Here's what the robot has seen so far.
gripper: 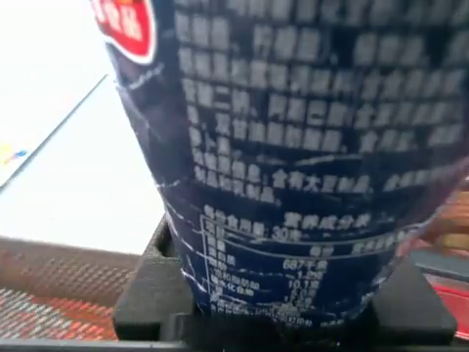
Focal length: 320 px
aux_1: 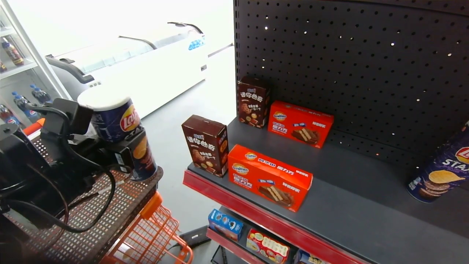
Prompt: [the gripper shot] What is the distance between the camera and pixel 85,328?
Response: 14.3 inches

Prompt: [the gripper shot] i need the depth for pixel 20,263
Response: 14.2 inches

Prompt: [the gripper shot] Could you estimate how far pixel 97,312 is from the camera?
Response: 14.6 inches

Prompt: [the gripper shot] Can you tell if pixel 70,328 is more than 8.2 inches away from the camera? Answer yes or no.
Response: Yes

